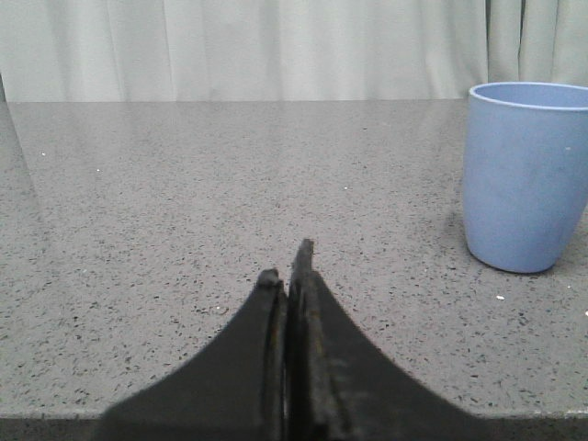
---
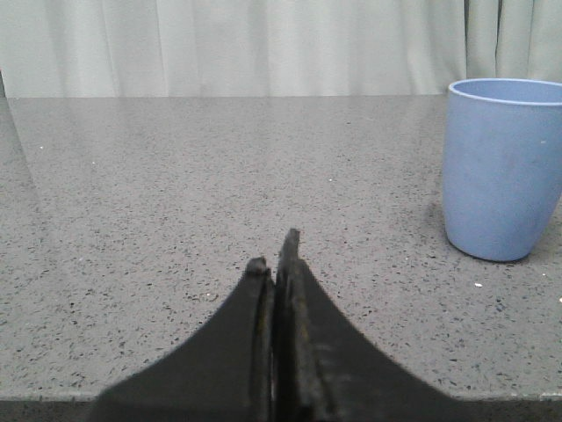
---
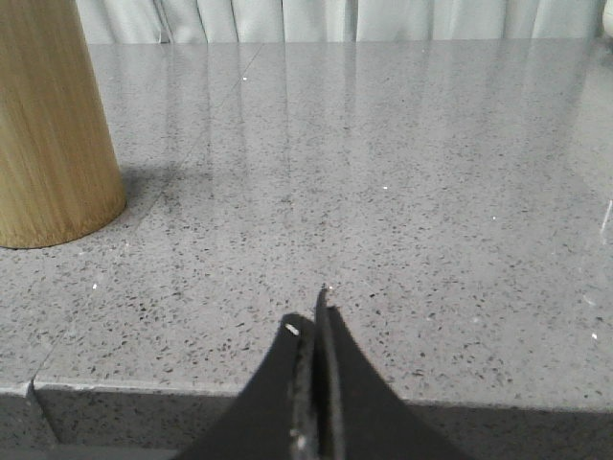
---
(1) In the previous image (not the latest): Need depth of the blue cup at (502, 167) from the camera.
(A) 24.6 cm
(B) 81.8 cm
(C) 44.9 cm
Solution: (A)
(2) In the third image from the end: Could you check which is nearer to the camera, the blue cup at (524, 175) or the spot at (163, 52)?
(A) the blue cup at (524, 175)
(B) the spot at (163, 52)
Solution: (A)
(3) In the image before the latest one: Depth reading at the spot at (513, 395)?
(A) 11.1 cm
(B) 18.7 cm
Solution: (B)
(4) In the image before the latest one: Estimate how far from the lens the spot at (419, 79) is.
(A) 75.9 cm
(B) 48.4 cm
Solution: (A)
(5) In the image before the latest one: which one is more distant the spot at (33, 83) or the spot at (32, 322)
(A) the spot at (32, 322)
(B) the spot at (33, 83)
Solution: (B)
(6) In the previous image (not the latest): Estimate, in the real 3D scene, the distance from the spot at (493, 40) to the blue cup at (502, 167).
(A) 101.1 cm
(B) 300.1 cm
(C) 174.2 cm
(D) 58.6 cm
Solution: (D)
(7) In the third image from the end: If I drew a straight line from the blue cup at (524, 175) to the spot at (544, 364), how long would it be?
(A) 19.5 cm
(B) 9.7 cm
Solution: (B)
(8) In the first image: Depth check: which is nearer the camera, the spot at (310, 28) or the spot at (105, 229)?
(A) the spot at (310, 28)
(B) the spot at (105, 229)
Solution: (B)
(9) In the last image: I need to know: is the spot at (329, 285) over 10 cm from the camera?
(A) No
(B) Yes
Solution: (B)
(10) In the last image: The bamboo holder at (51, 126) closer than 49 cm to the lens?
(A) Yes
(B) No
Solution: (A)
